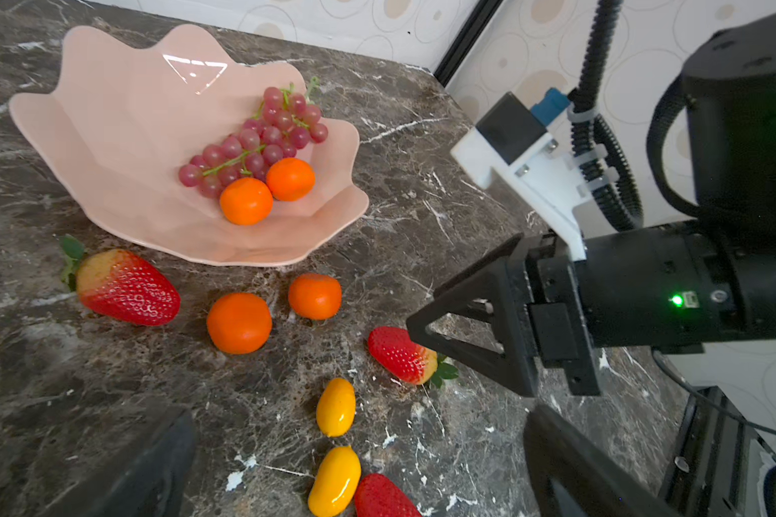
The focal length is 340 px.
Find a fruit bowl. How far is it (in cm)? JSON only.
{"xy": [134, 109], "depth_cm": 29.5}
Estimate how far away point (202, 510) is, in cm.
19.0
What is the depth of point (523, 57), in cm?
67.4
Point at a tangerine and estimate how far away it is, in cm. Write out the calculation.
Pixel: (238, 317)
Edge pixels: (207, 325), (272, 321)
Size in pixels = √((272 − 207)² + (325 − 321)²) = 65 px
Actual size ≈ 4.2 cm
Depth = focal length × actual size ÷ size in pixels = 340 × 4.2 ÷ 65 = 22.0 cm
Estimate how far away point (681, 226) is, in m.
0.17
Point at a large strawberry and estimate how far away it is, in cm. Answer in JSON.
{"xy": [117, 283], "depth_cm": 20.7}
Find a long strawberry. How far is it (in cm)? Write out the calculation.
Pixel: (410, 361)
Edge pixels: (370, 332), (442, 381)
Size in pixels = √((442 − 370)² + (381 − 332)²) = 87 px
Actual size ≈ 7.4 cm
Depth = focal length × actual size ÷ size in pixels = 340 × 7.4 ÷ 87 = 28.9 cm
